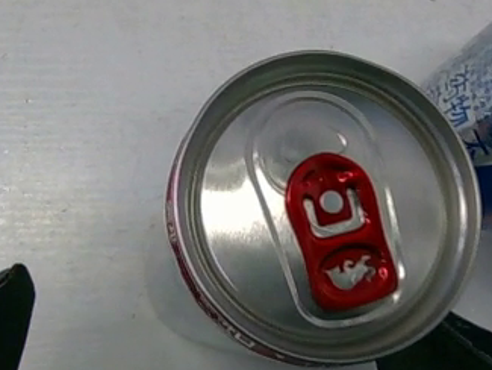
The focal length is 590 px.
Q: how far are the fingertips from the can seen at (323, 196)? Report lengths in centimetres.
6.2 cm

